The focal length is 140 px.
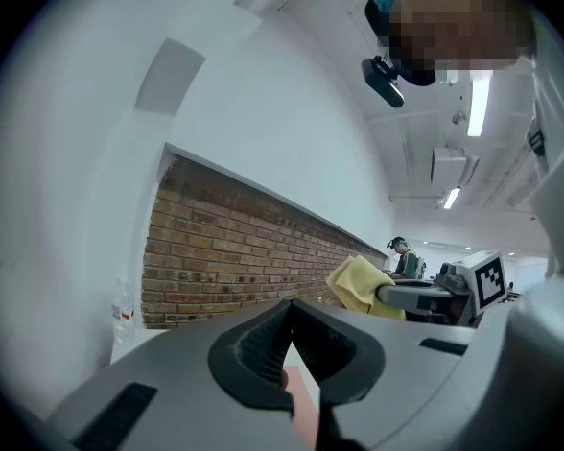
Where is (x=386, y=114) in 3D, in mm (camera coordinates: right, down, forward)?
(1492, -1646, 1552)

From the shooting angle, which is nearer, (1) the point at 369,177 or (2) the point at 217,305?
(2) the point at 217,305

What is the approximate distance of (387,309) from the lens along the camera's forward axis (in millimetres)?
161

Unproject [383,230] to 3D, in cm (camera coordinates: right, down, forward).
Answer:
(230.6, 10.3, 290.2)

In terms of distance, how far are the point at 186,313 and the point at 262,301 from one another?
488 millimetres

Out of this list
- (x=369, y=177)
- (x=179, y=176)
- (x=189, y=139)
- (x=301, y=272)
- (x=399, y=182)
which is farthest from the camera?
(x=399, y=182)

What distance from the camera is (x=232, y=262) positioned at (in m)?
0.77

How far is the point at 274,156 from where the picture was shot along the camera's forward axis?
0.71m

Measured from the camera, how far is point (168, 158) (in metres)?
0.50

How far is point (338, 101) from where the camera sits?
1.18m

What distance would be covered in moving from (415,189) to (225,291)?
4608 millimetres

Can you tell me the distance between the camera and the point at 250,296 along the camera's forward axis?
2.820 feet

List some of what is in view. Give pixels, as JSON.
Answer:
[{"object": "pink board", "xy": [305, 410]}]

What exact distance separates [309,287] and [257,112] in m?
1.37

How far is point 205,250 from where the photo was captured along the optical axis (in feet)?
2.19

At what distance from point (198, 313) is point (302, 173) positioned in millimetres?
1003

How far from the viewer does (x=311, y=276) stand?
1.29m

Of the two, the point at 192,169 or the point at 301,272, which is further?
the point at 301,272
